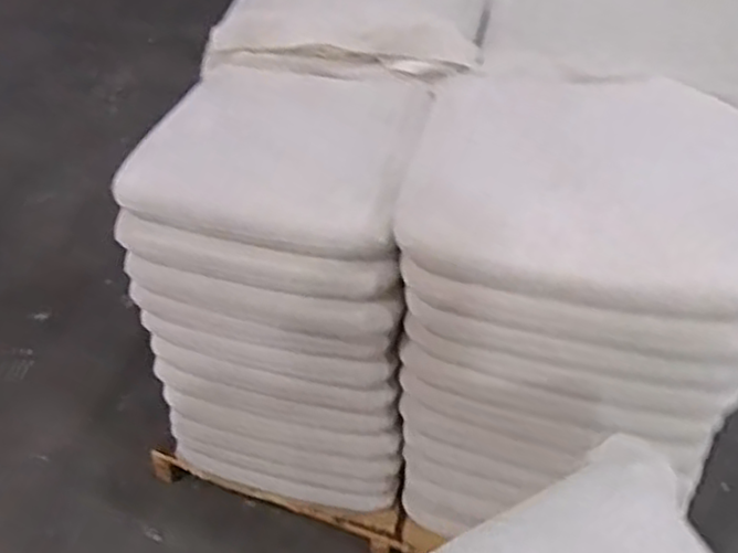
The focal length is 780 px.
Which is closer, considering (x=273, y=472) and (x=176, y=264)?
(x=176, y=264)

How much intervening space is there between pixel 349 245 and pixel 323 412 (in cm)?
40.3

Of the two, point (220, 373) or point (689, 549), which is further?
point (220, 373)

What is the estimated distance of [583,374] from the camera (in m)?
1.057

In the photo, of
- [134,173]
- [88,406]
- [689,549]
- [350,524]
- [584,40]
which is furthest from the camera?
[88,406]

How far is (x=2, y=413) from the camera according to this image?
5.921 ft

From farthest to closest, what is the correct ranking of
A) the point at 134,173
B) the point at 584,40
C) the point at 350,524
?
the point at 350,524 → the point at 584,40 → the point at 134,173

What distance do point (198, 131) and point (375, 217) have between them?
1.088 feet

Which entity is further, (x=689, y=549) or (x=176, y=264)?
(x=176, y=264)

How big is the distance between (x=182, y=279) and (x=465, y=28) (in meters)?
0.627

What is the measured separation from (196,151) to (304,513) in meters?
0.779

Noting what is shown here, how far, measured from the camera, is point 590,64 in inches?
49.59

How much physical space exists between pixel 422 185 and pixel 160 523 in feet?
3.202

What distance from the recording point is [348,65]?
1.323m

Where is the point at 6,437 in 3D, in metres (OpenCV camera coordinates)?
(-0.859, 0.382, 1.757)

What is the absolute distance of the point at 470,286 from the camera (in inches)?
40.14

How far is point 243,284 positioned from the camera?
1.160m

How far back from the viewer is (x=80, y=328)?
75.04 inches

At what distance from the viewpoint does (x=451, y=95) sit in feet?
3.979

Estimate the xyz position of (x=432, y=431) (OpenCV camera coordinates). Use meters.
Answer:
(0.105, 0.265, 1.358)

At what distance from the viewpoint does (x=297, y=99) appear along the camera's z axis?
1.237 m

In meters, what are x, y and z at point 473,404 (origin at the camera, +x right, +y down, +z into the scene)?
(0.160, 0.201, 1.249)

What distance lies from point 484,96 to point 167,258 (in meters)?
0.538
